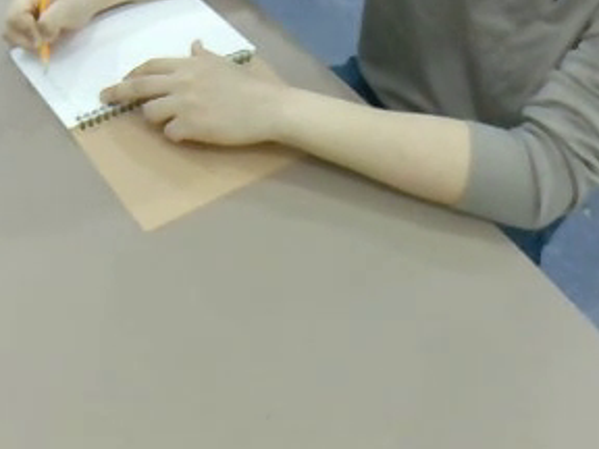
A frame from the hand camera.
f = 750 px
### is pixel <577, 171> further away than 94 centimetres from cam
No.

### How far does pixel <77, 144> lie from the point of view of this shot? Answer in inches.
26.2 inches.

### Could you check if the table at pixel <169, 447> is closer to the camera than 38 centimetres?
No.

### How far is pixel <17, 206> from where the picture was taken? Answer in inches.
24.3 inches.

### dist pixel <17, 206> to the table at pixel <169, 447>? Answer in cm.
25.5 centimetres.

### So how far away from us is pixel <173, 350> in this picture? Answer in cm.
55.0 centimetres.

